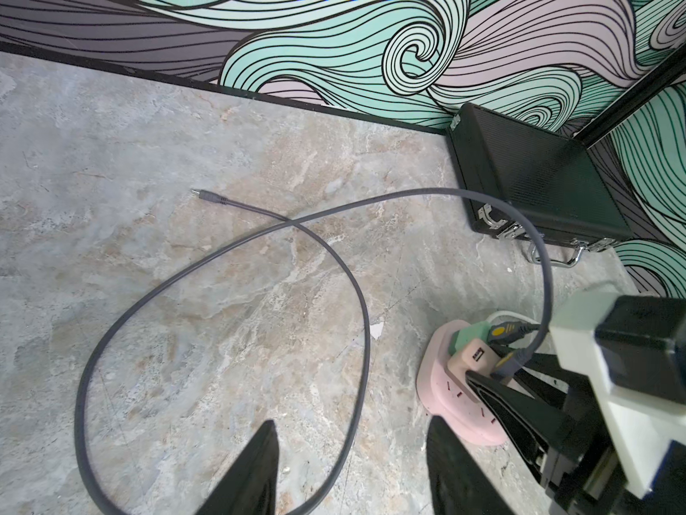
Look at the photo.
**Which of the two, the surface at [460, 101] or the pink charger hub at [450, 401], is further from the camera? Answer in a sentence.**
It's the surface at [460, 101].

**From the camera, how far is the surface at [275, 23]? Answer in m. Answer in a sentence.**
That's 0.370 m.

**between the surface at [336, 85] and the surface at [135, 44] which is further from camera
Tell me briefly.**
The surface at [336, 85], I'd say.

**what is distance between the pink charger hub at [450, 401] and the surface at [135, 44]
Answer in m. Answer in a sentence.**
I get 0.517 m.

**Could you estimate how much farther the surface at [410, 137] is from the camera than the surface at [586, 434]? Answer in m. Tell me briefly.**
Looks like 0.323 m.

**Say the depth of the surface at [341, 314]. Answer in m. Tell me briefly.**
Depth: 0.310 m.

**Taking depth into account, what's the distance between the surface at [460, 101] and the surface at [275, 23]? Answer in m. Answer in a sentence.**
That's roughly 0.332 m.

